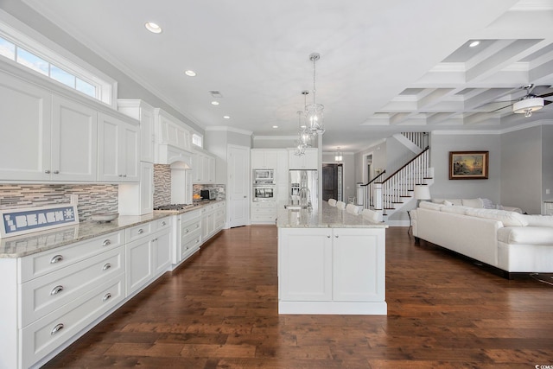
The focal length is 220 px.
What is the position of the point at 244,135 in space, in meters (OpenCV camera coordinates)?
(-1.01, -1.53, 6.80)

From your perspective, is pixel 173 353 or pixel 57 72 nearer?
pixel 173 353

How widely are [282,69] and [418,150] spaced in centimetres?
664

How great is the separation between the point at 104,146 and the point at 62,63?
36.7 inches

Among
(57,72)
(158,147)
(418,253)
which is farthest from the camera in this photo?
(418,253)

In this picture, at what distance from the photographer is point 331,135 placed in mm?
7273

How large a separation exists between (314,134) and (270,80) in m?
1.08

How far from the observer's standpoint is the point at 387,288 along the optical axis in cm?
273

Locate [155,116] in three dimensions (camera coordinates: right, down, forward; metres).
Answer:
(-1.82, -1.03, 3.31)

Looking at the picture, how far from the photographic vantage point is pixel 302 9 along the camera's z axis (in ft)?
6.55

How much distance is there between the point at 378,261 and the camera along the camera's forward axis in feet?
7.24

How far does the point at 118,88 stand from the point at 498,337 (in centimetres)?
494

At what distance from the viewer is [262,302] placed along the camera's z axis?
2393 mm

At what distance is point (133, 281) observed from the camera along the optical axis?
2.41 meters

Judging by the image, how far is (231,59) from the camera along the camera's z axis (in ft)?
9.27

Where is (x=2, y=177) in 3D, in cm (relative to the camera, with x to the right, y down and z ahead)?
(-189, -5, 151)

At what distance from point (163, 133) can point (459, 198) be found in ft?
27.0

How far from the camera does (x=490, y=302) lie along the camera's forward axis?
7.91 feet

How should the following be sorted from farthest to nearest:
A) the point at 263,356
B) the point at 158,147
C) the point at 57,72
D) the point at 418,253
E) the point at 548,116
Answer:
the point at 548,116, the point at 418,253, the point at 158,147, the point at 57,72, the point at 263,356

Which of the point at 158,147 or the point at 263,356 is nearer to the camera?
the point at 263,356

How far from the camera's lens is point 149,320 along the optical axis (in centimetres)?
209

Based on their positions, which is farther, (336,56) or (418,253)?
(418,253)

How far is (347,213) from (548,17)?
9.31 ft
